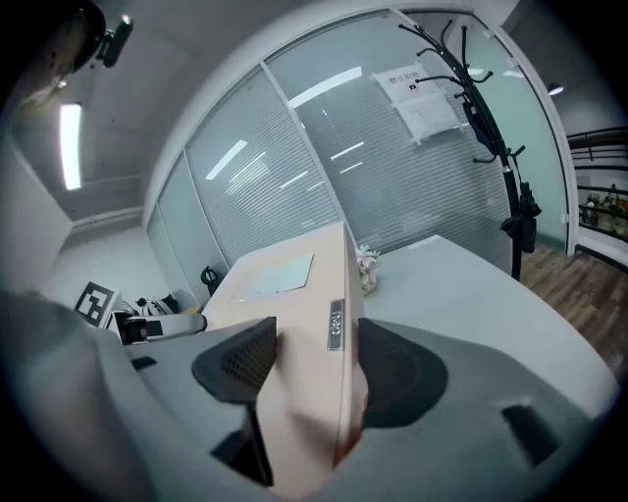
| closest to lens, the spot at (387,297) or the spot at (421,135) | the spot at (387,297) |
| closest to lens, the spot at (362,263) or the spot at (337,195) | the spot at (362,263) |
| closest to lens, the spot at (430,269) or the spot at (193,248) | the spot at (430,269) |
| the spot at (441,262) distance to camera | 44.8 cm |
